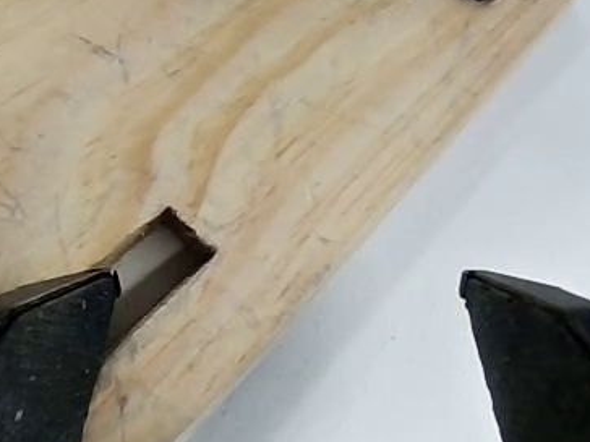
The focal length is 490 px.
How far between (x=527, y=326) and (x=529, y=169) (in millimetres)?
117

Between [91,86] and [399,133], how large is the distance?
0.078 metres

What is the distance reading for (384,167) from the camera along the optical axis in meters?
0.130

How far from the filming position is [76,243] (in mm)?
104

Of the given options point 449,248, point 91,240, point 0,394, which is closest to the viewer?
point 0,394

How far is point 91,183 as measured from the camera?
0.110 metres

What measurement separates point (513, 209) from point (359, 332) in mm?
73

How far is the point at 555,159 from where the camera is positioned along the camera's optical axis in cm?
18.2

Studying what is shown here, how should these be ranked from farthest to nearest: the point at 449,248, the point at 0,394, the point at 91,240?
the point at 449,248, the point at 91,240, the point at 0,394

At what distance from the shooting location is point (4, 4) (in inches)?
4.72

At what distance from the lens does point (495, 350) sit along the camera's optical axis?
0.086 m

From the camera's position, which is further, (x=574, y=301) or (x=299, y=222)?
(x=299, y=222)

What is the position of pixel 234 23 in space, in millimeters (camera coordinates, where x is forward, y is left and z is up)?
(135, 16, 52)

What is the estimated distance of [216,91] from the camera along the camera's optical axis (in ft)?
0.412

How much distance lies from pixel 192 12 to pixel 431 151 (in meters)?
0.073

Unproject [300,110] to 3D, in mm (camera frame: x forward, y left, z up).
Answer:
(130, -1, 28)

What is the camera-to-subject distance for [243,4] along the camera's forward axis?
0.138 metres

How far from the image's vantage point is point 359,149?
0.427ft

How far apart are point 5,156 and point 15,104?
13 mm

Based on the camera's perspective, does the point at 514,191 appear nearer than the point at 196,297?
No

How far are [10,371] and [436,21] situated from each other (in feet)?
0.476

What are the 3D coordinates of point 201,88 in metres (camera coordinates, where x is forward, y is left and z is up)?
(0.125, 0.023, 0.033)

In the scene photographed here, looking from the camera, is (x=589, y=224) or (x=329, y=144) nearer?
(x=329, y=144)
